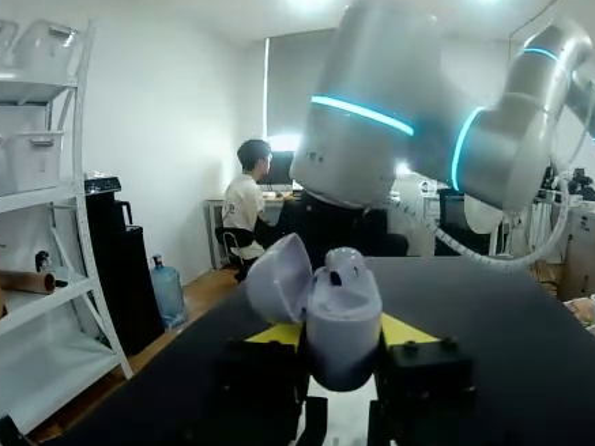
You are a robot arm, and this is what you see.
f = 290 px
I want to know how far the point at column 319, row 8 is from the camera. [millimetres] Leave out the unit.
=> 2139
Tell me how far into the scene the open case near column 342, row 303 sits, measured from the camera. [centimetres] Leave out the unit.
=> 9
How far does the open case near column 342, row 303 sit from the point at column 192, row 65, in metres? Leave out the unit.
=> 2.76
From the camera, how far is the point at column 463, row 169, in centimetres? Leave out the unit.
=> 25
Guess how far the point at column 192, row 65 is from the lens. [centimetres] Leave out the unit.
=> 222
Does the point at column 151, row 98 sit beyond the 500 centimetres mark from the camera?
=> No
